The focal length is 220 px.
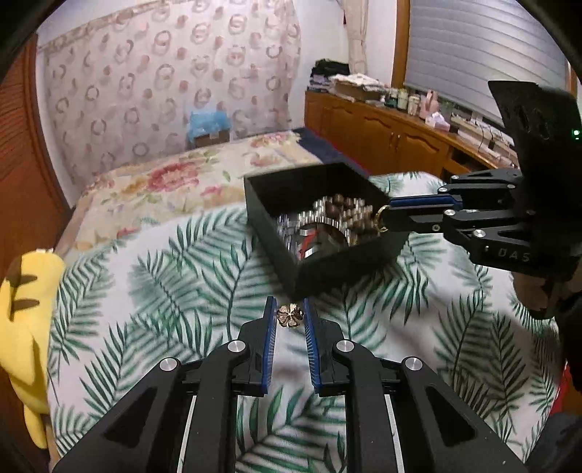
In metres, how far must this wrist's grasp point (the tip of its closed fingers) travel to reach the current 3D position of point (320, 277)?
0.05

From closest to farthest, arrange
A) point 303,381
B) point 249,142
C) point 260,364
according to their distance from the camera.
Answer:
point 260,364, point 303,381, point 249,142

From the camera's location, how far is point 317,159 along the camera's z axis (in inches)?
42.18

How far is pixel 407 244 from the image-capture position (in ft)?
0.80

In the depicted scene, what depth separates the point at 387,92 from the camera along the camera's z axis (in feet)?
4.43

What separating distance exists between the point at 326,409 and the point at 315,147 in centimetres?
124.8

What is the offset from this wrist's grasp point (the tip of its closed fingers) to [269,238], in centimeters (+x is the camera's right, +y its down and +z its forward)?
(-1.8, -4.3, 6.1)

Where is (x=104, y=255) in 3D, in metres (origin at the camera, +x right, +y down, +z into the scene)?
(-0.235, 0.010, 0.210)

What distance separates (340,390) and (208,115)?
6.749ft

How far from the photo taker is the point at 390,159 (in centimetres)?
134.4

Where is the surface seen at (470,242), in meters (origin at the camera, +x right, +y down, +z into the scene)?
(0.099, -0.003, 0.094)

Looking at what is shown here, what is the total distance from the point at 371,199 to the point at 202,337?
218mm

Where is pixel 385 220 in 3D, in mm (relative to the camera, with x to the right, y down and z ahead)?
(66, -19, 147)

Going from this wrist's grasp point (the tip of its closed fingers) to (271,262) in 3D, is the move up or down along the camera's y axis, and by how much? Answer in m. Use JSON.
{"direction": "up", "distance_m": 0.021}

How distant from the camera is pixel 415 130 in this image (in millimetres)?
1089

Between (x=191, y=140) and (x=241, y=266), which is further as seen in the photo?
(x=191, y=140)

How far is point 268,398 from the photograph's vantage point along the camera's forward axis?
0.432 feet

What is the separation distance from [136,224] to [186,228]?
0.62m

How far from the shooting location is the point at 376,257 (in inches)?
7.55

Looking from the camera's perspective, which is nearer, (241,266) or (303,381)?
(303,381)

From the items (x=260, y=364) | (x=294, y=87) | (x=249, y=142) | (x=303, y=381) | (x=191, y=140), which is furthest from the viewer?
(x=294, y=87)

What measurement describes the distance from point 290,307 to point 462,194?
15.3 cm

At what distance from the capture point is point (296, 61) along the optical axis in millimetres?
1549

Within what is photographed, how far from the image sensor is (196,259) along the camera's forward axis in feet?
0.71

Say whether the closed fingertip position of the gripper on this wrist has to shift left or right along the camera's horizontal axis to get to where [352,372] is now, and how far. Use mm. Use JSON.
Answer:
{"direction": "right", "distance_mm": 21}

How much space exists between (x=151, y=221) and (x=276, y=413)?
0.66 meters

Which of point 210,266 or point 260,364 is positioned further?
point 210,266
